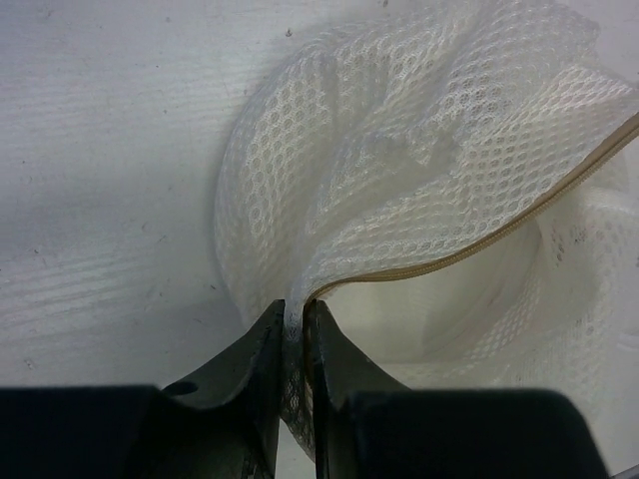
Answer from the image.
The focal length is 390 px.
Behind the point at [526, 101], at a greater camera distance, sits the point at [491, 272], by 2.3 centimeters.
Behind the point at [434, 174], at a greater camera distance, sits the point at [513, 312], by 2.5 centimeters.
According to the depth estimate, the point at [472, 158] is 14.9 centimeters from the camera.
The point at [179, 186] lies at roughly 15.0 centimeters from the camera.
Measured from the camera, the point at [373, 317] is 16.6 centimeters away.
